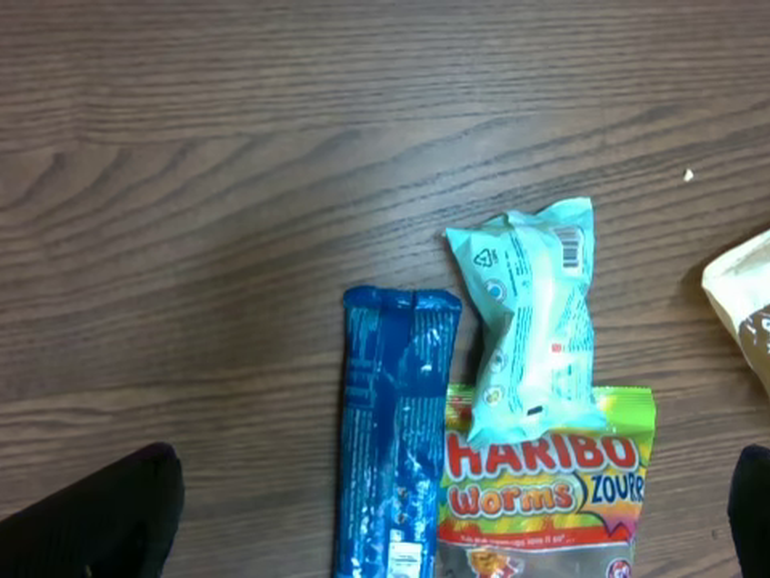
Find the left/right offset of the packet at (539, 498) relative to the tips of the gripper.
48 millimeters right.
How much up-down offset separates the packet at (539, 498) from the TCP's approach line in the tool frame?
141 millimeters down.
